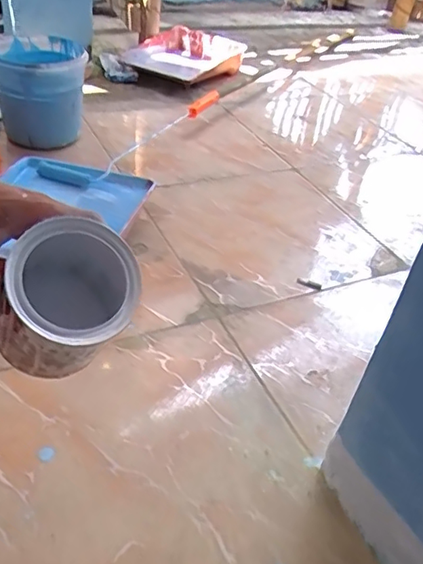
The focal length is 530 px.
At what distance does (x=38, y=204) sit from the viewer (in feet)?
1.448

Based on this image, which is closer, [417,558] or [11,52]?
[417,558]

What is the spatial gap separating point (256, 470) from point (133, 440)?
0.151 metres

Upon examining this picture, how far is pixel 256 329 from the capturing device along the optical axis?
0.829m

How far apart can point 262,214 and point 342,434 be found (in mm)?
593

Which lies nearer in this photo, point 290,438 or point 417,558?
point 417,558

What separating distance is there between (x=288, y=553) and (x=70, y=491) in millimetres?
242

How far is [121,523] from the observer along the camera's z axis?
0.574 meters

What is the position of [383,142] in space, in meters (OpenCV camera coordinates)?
(0.487, -0.397, 1.505)

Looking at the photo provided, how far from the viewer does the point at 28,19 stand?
4.862 feet

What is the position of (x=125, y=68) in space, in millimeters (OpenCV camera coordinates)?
(-270, -670, 1653)

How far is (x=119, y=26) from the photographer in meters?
2.152

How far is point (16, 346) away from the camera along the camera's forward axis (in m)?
0.440

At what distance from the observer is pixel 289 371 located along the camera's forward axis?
775 mm

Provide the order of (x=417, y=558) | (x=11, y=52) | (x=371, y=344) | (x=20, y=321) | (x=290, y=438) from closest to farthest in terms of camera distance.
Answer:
(x=20, y=321) → (x=417, y=558) → (x=290, y=438) → (x=371, y=344) → (x=11, y=52)

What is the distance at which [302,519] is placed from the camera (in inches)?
23.91

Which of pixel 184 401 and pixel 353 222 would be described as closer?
pixel 184 401

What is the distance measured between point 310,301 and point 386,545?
408 millimetres

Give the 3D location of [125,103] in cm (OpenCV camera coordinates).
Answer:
(-23.9, -49.7, 146.6)

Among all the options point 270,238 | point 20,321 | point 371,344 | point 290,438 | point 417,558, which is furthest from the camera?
point 270,238

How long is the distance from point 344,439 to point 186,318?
325 millimetres

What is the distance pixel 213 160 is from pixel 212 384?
692 mm

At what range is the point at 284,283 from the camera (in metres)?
0.915
